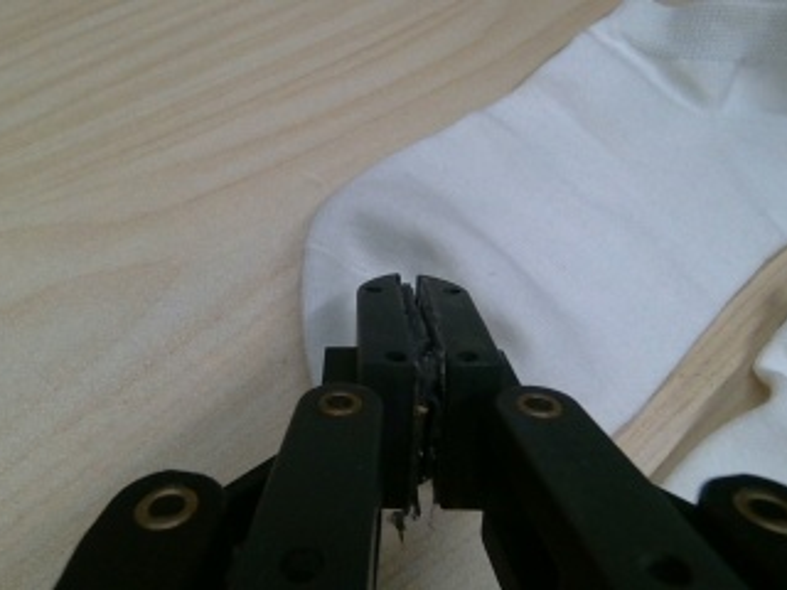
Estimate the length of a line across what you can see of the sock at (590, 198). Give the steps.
Physical size ≈ 8.6 cm
Endpoints: (518, 89), (687, 346)
Apparent size = √((687 - 518)² + (346 - 89)²) = 308 px
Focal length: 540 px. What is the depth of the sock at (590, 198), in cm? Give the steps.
Distance = focal length × physical size / apparent size = 540 × 8.6 / 308 = 15.1 cm
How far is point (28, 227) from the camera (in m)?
0.120
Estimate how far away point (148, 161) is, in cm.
13.2
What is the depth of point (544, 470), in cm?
5.9
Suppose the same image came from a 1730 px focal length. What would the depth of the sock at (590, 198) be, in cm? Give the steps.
Distance = focal length × physical size / apparent size = 1730 × 8.6 / 308 = 48.3 cm
